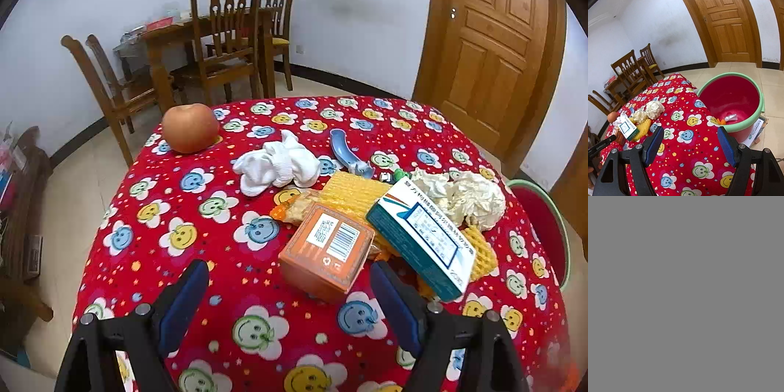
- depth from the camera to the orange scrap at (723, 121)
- 1.5 feet
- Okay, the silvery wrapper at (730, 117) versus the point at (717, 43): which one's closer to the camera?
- the silvery wrapper at (730, 117)
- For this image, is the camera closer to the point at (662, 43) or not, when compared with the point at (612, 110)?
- nope
